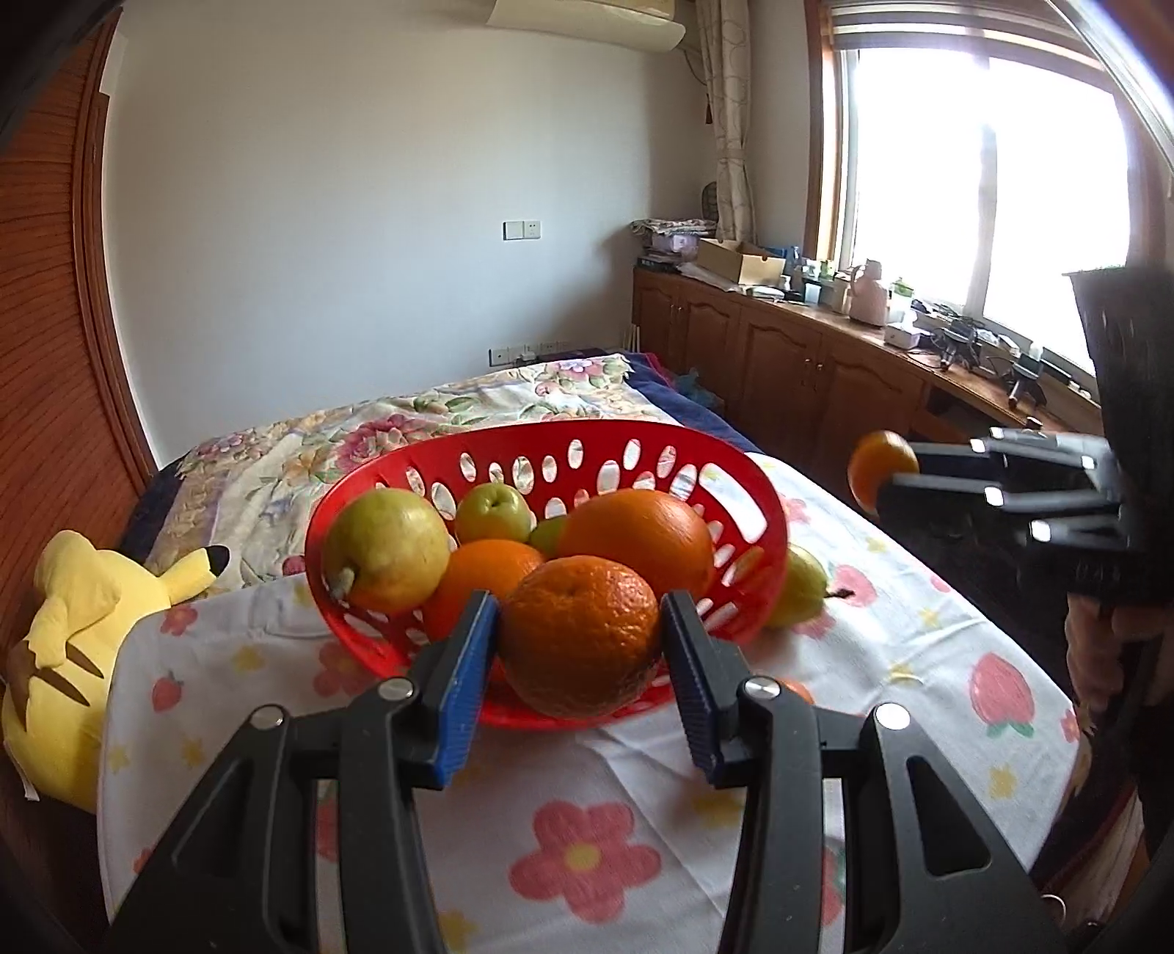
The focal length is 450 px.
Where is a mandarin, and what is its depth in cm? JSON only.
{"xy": [581, 635], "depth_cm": 10.1}
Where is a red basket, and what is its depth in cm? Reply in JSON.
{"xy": [762, 505], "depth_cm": 23.3}
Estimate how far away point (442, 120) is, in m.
1.331
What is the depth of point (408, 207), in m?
1.495
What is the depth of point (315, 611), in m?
0.275
